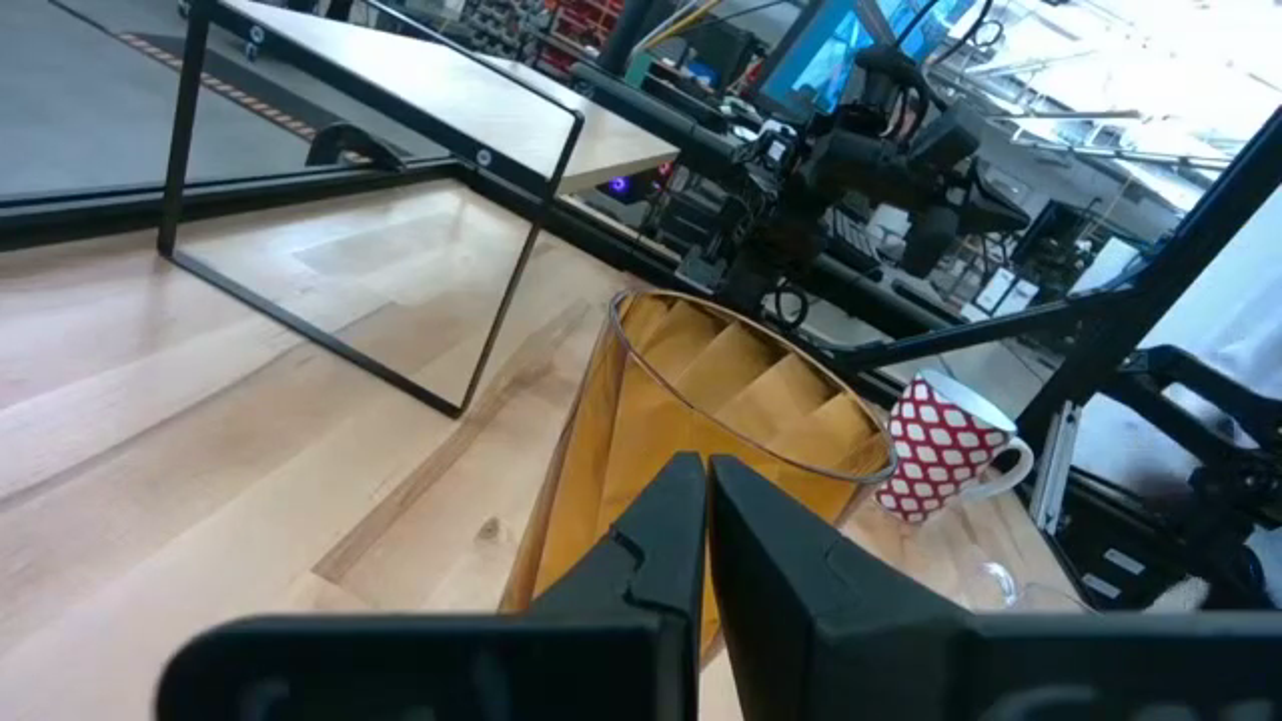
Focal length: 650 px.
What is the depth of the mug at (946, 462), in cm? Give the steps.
Physical size: about 12.3 cm
Edge pixels: (912, 521), (985, 399)
Size in the image = sqrt((985 - 912)^2 + (521 - 399)^2) = 142 px
Depth = focal length * physical size / size in the image = 650 * 12.3 / 142 = 56.3 cm
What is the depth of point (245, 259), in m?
0.431
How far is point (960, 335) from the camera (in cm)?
76.4
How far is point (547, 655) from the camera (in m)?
0.035
